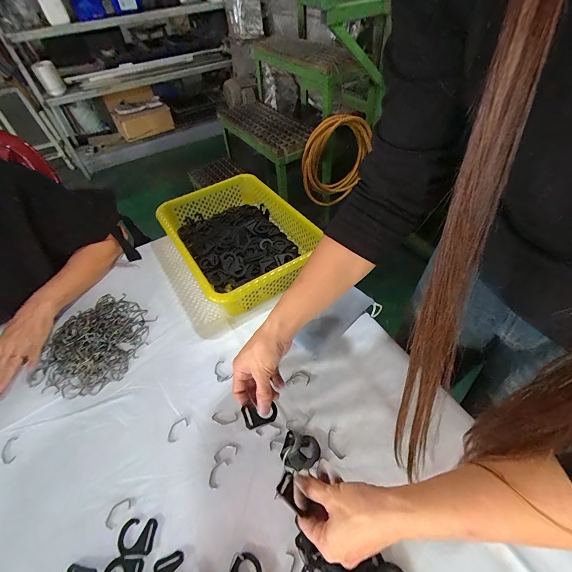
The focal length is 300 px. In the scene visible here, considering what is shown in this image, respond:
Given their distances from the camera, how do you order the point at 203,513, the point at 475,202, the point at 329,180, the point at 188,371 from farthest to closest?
the point at 329,180 > the point at 188,371 > the point at 203,513 > the point at 475,202

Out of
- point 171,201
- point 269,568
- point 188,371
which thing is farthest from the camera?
point 171,201

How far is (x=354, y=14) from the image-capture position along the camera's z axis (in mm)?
1123

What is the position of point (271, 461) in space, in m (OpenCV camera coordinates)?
(-0.020, 0.241, 0.407)

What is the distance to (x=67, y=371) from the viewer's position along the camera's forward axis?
51.6 centimetres

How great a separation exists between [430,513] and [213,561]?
0.868 ft

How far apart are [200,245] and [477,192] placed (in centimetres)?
60.1

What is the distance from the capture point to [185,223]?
2.400 feet

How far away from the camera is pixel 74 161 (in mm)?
2241

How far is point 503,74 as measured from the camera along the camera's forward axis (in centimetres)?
13.6

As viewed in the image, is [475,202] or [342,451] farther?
[342,451]

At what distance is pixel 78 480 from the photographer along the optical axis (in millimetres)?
406

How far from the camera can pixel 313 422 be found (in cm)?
43.6

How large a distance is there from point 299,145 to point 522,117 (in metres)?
1.238

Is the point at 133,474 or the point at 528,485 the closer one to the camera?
the point at 528,485

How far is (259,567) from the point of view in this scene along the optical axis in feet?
1.106

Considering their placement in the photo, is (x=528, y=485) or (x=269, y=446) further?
(x=269, y=446)

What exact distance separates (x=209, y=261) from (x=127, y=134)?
2143 mm

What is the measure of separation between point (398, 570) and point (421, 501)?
16.3cm

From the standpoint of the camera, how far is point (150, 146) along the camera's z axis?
225.1cm

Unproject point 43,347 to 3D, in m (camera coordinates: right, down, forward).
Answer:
(-0.446, 0.113, 0.545)

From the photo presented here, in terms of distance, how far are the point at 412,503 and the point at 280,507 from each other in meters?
0.196

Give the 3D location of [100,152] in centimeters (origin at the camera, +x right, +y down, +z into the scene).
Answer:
(-144.6, -104.1, 231.0)
